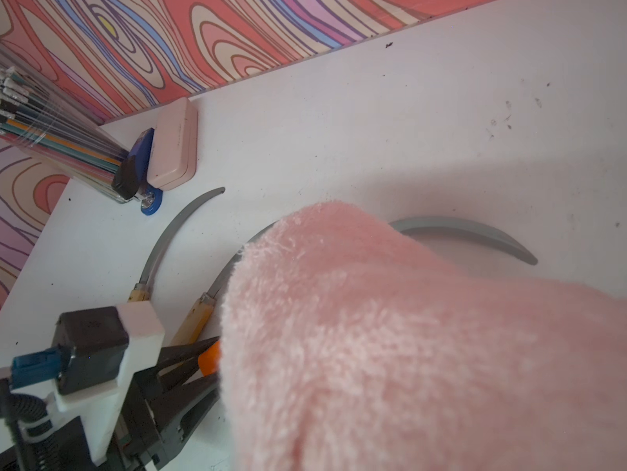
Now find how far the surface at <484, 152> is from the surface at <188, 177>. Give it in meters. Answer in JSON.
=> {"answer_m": 0.397}
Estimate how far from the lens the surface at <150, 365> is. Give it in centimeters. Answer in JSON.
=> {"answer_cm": 16.9}
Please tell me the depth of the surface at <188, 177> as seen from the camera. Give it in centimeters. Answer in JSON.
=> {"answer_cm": 41.4}
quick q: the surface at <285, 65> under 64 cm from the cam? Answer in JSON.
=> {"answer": true}
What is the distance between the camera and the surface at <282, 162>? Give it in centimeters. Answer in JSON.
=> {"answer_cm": 35.5}
